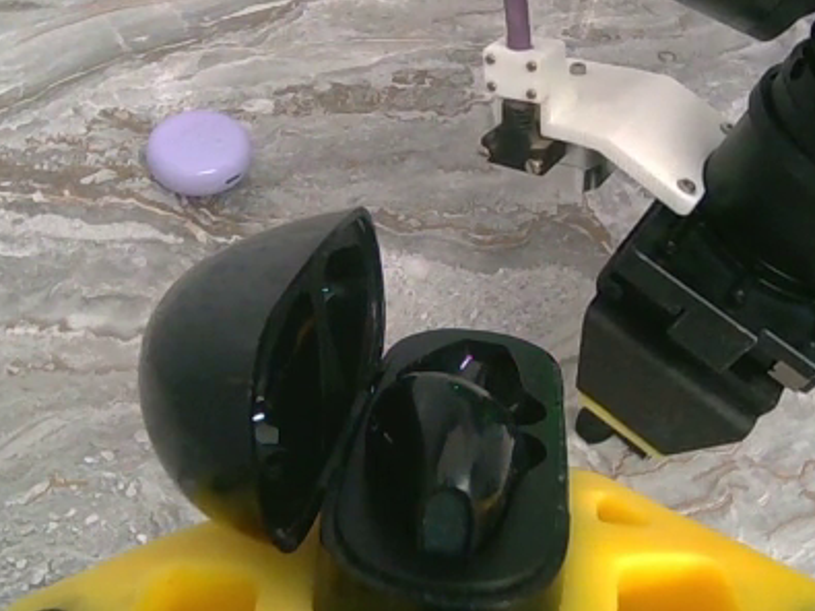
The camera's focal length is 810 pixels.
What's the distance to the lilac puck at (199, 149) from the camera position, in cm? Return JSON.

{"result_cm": 38.3}

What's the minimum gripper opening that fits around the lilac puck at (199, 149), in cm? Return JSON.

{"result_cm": 4.8}

